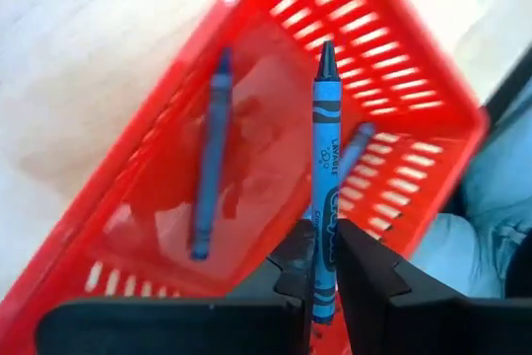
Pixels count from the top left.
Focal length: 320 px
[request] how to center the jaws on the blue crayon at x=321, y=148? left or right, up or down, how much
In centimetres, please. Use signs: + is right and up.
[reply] -0.3, 3.3
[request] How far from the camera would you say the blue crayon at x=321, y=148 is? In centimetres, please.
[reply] 9.2
